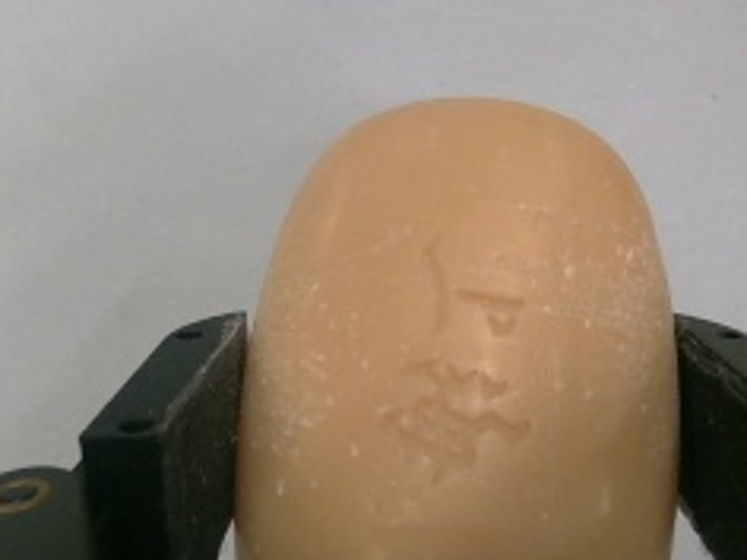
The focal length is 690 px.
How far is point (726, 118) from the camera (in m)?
0.182
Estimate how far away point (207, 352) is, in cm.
8.8
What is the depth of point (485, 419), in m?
0.074
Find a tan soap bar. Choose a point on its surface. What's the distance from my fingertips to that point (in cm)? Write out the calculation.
Where the fingertips would meet: pixel (439, 350), depth ~ 10.8 cm
Tan soap bar: pixel (457, 482), depth ~ 7.3 cm
Ahead = object depth - fingertip depth = 7.3 - 10.8 = -3.5 cm
Right of the fingertips ~ 0.0 cm
Down from the fingertips ~ 1.6 cm
Straight-line distance = sqrt(ahead**2 + right**2 + down**2) = sqrt((-3.5)**2 + 0.0**2 + 1.6**2) = 3.8 cm
